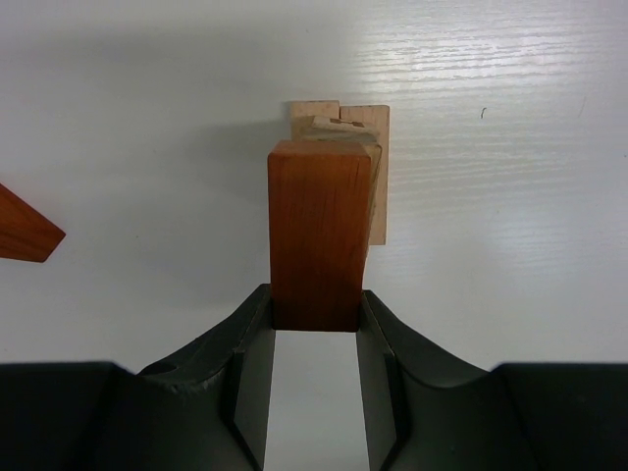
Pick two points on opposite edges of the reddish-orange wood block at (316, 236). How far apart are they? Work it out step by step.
Actual size: about 2.9 cm
Endpoints: (270, 236), (368, 236)
Size in pixels = 368 - 270 = 98 px
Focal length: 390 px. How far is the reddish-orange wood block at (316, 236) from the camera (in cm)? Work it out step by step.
Distance from the camera = focal length * actual size / size in pixels = 390 * 2.9 / 98 = 11.5 cm
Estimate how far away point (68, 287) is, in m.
0.25
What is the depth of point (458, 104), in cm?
20.1
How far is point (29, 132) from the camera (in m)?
0.21
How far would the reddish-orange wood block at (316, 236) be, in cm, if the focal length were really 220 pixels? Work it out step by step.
Distance from the camera = focal length * actual size / size in pixels = 220 * 2.9 / 98 = 6.5 cm
